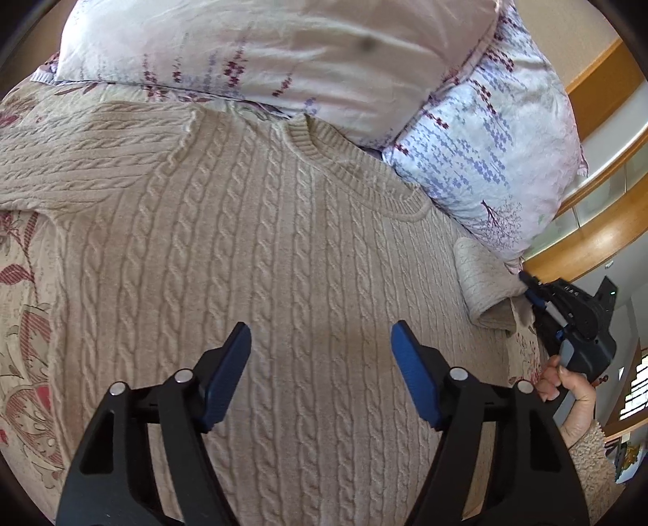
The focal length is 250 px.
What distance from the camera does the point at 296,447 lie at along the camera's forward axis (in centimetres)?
11.9

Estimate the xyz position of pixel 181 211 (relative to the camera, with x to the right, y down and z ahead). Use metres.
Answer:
(-0.095, -0.036, 0.147)

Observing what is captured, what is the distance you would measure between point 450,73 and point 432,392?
1.251ft

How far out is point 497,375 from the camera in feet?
0.79

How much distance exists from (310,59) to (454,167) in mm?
253

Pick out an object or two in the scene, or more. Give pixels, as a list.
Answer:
- flowered bedspread (24, 323)
- beige cable-knit sweater (283, 263)

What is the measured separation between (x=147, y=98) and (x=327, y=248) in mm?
237

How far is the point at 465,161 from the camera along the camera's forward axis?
30.8 cm

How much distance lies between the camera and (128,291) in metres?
0.11

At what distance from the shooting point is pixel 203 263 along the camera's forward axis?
142 mm

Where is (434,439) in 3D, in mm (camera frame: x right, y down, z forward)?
(99, 153, 161)

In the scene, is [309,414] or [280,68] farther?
[280,68]

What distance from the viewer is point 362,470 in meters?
0.13

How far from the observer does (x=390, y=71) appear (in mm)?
220

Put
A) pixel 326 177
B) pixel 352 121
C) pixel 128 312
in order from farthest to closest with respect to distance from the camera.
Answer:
pixel 352 121 > pixel 326 177 > pixel 128 312

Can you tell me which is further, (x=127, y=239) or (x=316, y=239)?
(x=316, y=239)

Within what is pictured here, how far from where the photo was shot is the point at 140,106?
0.15 m

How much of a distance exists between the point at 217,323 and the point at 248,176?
0.12 metres
